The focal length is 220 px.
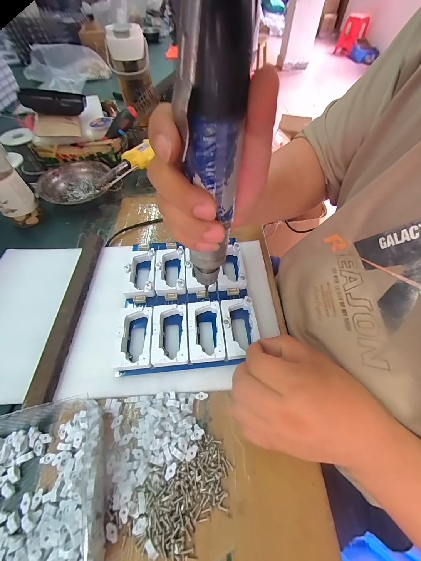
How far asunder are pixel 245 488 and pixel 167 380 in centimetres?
12.0

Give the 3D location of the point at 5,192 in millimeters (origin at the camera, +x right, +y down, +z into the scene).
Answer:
(-312, -134, 338)

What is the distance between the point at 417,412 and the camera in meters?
0.17

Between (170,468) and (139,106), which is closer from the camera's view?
(170,468)

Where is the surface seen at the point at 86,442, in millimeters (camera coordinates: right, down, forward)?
(-113, 148, 205)

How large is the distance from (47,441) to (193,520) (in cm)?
15.4

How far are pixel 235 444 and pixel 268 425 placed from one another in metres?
0.07

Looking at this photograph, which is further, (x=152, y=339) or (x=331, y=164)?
(x=331, y=164)

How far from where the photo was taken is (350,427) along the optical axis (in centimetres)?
16.6

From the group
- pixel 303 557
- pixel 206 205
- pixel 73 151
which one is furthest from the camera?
pixel 73 151

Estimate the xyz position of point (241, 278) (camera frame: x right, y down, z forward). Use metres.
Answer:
(0.041, -0.002, 0.293)

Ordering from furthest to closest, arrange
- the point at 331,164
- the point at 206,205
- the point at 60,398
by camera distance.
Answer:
1. the point at 331,164
2. the point at 60,398
3. the point at 206,205

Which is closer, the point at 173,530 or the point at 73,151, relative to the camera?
the point at 173,530

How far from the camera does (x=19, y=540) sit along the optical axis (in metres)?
0.18

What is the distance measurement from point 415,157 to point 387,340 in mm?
157

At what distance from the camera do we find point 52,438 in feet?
0.73

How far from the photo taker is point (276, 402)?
0.562 ft

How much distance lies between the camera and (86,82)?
0.79 meters

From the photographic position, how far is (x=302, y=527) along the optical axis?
0.19 m

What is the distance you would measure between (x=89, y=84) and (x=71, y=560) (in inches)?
45.54

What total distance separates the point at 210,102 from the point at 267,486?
30.2 centimetres

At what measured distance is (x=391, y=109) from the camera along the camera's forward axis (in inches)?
7.77

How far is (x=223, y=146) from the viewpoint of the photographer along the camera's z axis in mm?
129
